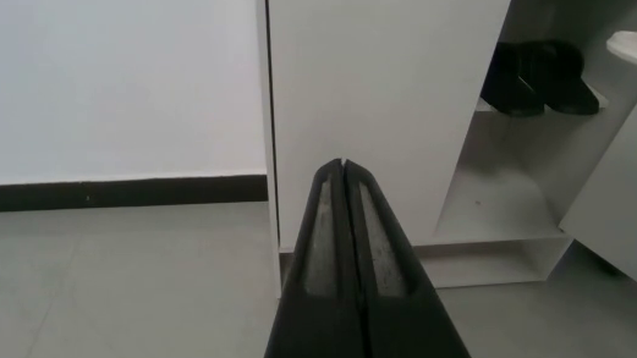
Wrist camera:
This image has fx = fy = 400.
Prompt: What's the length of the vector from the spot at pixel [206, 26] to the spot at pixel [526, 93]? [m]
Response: 0.526

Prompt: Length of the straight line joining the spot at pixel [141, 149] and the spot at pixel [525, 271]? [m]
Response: 0.815

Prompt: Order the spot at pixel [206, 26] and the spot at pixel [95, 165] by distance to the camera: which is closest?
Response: spot at pixel [206, 26]

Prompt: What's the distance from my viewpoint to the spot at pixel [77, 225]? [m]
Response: 0.858

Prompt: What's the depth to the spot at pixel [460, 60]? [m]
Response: 0.462

